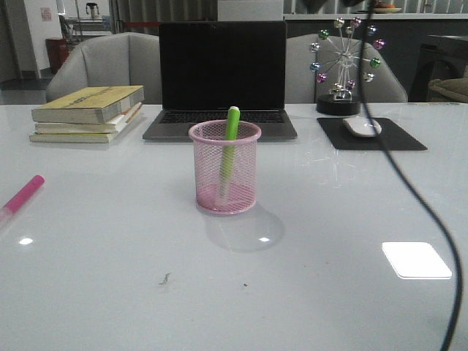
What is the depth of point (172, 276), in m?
0.348
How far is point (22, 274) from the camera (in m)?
0.352
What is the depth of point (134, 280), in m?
0.344
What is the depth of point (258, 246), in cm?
39.2
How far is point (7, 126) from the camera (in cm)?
79.8
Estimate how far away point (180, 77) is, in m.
0.869
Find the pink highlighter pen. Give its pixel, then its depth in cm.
(12, 205), 44.4 cm
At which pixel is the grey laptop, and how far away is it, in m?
(211, 71), 0.867 m
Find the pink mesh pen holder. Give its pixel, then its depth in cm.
(226, 173), 42.9 cm
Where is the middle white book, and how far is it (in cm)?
(115, 125), 70.2 cm
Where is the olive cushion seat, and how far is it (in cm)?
(456, 89), 155.3 cm
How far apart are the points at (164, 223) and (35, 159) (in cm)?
33.1
